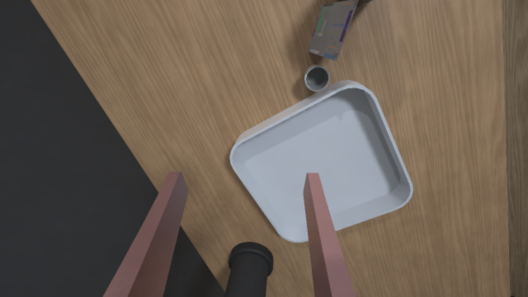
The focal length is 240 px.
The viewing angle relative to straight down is 25°.
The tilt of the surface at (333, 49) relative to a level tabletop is 74°.
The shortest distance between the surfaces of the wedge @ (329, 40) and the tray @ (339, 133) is 4 cm.
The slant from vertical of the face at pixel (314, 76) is 90°.
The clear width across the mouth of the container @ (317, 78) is 3 cm.
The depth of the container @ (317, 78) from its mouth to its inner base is 3 cm.
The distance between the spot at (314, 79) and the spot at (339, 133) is 9 cm.
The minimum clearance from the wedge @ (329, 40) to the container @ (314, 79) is 1 cm.
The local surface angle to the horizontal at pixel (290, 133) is 0°.
